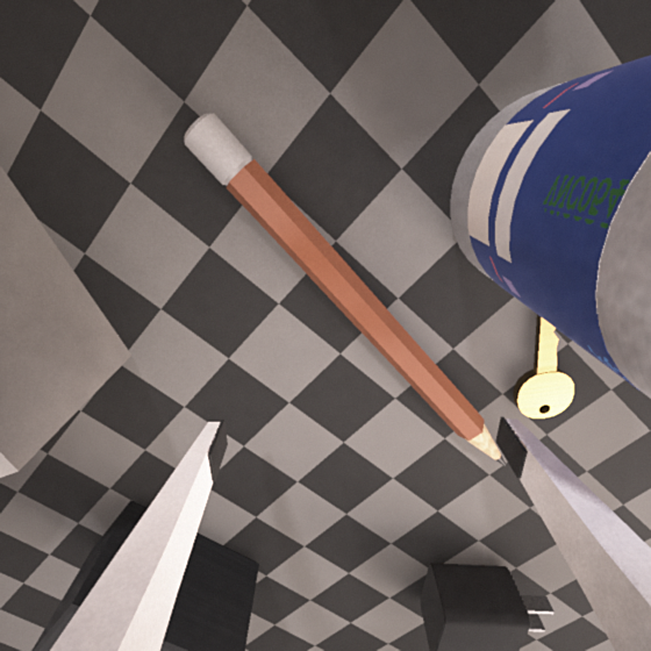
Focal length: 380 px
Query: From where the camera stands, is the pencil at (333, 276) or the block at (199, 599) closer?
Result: The closer one is the pencil.
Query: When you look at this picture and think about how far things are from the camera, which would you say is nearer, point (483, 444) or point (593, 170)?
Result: Point (593, 170) is closer to the camera.
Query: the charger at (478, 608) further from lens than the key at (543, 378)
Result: Yes.
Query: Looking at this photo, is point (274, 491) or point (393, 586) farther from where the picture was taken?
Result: Farther: point (393, 586)
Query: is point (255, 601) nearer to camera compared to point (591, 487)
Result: No.
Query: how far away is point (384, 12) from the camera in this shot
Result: Somewhere near 9.1 centimeters.
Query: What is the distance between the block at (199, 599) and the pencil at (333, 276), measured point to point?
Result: I'd say 13.1 centimeters.
